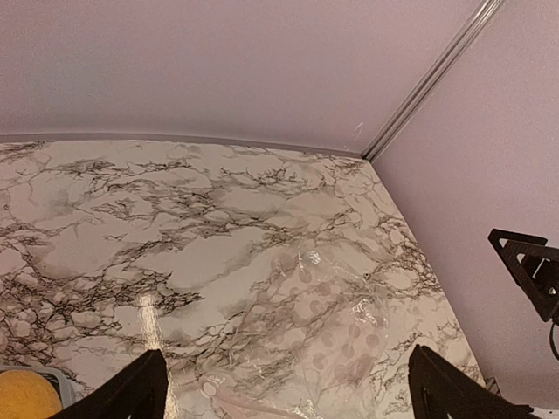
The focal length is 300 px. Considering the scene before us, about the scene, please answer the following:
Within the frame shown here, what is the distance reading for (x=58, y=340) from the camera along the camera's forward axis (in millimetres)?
263

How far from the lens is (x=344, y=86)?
62.9 centimetres

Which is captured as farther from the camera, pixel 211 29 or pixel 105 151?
pixel 105 151

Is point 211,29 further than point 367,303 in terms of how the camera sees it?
No

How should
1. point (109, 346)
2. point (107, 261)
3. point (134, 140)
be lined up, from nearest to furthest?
1. point (109, 346)
2. point (107, 261)
3. point (134, 140)

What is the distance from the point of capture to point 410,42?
56.5cm

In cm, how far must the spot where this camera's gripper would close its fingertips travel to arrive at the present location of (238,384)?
30.1

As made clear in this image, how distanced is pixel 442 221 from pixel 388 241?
0.179 m

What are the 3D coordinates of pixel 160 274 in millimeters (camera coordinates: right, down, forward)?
(-174, 83, 382)

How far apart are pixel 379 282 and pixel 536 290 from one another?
378 millimetres

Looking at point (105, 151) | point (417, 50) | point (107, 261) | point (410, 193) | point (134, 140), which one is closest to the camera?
point (107, 261)

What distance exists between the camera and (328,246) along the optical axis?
21.93 inches

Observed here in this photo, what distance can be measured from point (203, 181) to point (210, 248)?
13.9cm

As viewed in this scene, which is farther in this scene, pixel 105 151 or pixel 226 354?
pixel 105 151

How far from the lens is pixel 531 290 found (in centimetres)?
19.0

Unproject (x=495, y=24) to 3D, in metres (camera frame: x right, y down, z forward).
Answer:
(0.521, -0.473, 0.492)

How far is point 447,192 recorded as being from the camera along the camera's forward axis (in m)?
0.674

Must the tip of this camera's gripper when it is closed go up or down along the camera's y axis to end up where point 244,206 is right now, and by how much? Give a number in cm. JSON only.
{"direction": "up", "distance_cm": 6.9}

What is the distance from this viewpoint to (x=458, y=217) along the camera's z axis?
647mm

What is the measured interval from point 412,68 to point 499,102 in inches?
9.18

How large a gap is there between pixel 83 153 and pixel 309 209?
451mm

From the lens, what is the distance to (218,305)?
0.395 metres

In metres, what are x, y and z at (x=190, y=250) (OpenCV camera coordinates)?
(-0.141, 0.053, 0.426)

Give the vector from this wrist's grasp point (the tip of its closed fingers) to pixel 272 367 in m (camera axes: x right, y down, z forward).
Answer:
(-0.019, 0.156, 0.277)

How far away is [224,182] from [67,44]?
37.9 centimetres

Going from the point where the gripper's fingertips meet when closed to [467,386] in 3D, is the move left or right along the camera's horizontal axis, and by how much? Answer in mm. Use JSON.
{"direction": "right", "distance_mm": 49}

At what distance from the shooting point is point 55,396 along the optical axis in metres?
0.170
